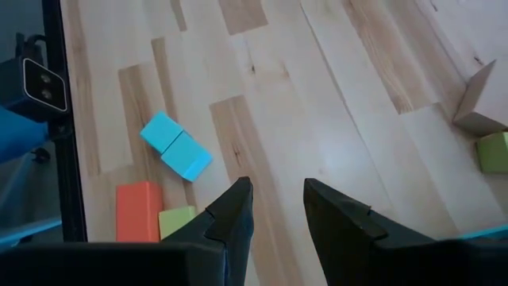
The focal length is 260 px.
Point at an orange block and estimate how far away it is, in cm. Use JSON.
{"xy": [136, 210], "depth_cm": 20.9}
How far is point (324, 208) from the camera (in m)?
0.085
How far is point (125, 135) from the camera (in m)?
0.264
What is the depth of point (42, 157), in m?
1.153
